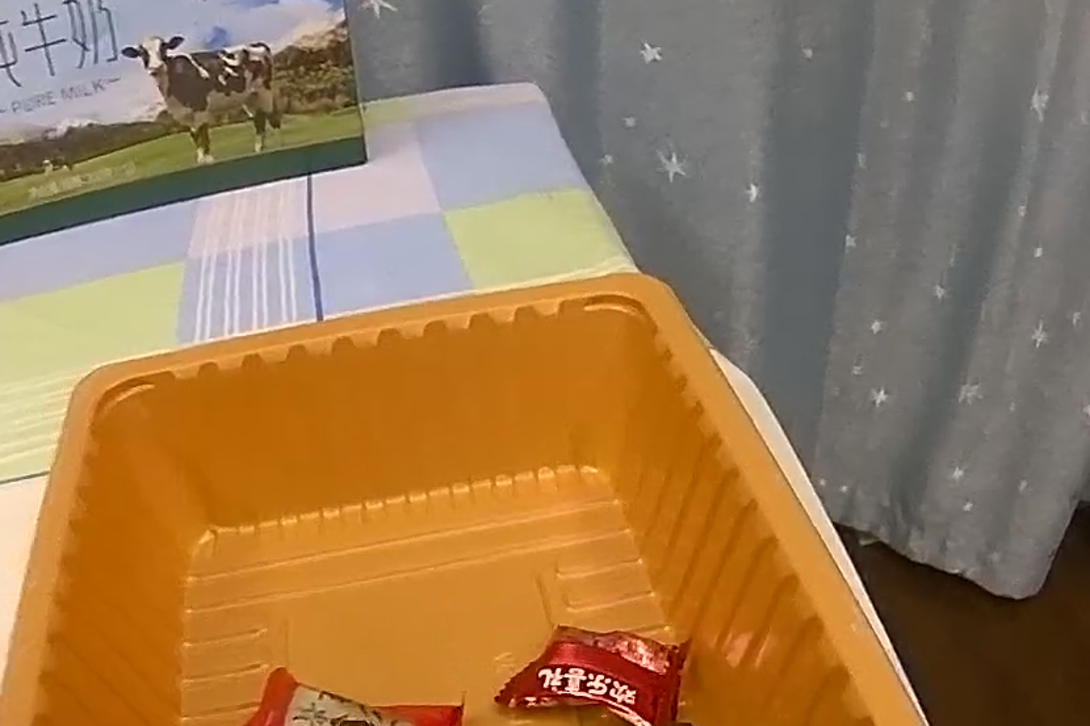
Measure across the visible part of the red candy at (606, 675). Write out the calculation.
Physical size ≈ 4.3 cm
Opposite edges: (531, 664), (678, 687)
Size in pixels = √((678 - 531)² + (687 - 664)²) = 149 px
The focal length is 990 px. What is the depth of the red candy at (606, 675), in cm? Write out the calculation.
Depth = focal length · physical size / size in pixels = 990 · 4.3 / 149 = 28.6 cm
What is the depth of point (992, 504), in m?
1.171
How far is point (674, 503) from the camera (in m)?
0.307
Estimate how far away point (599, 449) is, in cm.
36.2
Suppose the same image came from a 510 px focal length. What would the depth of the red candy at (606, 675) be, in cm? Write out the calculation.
Depth = focal length · physical size / size in pixels = 510 · 4.3 / 149 = 14.7 cm
